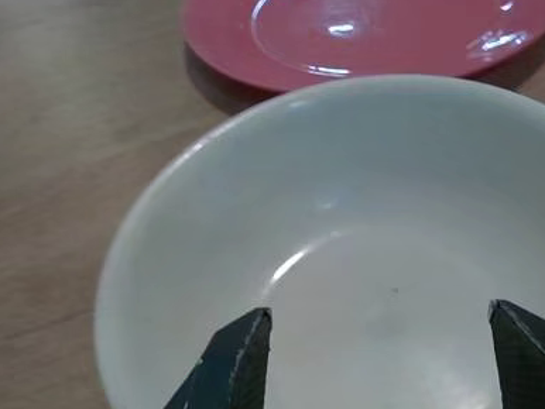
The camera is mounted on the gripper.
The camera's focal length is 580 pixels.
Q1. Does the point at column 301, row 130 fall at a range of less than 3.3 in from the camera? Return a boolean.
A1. false

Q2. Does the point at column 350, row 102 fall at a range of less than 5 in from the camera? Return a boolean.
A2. false

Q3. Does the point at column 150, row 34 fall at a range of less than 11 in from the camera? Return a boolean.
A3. false

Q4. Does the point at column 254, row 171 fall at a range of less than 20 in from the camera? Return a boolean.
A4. true

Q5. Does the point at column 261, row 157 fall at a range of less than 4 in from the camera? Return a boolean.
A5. false

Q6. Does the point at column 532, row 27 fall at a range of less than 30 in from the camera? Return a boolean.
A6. true

